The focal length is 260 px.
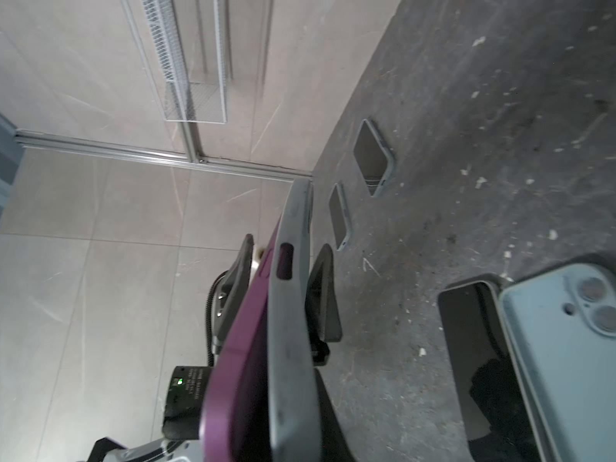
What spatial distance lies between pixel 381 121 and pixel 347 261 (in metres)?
0.271

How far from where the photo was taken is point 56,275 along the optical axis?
0.709 m

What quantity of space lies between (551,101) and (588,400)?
0.201m

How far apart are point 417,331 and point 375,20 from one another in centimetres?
51.8

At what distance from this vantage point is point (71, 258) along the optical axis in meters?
0.731

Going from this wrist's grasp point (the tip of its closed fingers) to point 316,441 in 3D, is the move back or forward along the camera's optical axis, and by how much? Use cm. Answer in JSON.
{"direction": "back", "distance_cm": 3.5}

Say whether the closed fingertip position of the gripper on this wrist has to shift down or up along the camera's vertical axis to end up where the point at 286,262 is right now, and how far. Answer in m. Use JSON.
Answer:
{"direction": "up", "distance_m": 0.041}

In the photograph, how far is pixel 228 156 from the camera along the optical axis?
2.974ft

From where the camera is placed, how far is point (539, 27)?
0.226 metres

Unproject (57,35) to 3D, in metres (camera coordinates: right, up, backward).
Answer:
(-0.506, 0.372, -0.499)

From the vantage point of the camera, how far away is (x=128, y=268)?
0.762m

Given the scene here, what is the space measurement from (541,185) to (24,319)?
42.79 inches

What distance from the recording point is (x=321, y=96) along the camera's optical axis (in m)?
0.659

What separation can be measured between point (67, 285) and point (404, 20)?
100.5 cm

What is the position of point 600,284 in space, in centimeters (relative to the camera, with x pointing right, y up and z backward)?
(18.8, -3.2, -17.6)

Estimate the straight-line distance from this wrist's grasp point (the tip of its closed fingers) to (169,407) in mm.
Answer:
205

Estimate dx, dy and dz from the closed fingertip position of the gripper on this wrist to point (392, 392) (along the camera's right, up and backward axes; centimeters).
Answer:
(12.7, -16.7, -28.4)

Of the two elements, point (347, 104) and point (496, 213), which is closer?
point (496, 213)

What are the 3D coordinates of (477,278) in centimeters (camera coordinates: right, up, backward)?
(16.6, -4.4, -26.3)

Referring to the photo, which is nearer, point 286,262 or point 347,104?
point 286,262

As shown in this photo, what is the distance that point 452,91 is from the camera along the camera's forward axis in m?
0.313

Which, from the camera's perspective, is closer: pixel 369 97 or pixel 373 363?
pixel 373 363

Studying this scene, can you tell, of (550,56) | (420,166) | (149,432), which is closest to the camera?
(550,56)

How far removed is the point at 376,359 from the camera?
1.397ft

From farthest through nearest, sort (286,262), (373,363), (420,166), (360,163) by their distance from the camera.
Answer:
1. (360,163)
2. (373,363)
3. (420,166)
4. (286,262)

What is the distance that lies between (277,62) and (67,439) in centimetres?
100.2

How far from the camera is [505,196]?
0.242m
